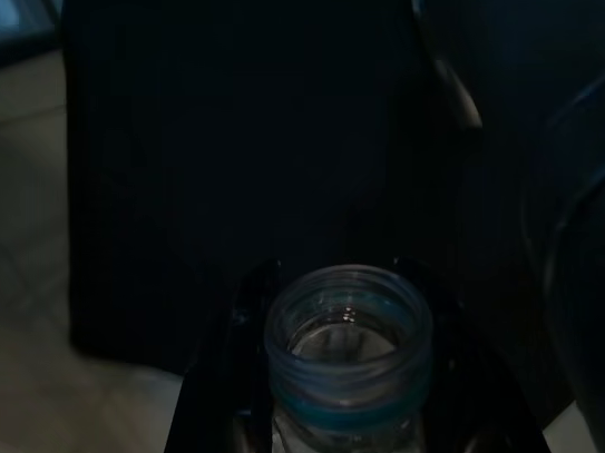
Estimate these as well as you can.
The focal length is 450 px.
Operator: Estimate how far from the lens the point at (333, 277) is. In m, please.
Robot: 0.086 m
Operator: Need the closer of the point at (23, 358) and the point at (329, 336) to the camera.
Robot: the point at (329, 336)
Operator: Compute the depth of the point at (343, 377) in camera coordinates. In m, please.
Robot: 0.068 m
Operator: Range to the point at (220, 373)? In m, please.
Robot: 0.067 m
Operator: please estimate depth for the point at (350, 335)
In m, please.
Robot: 0.086 m
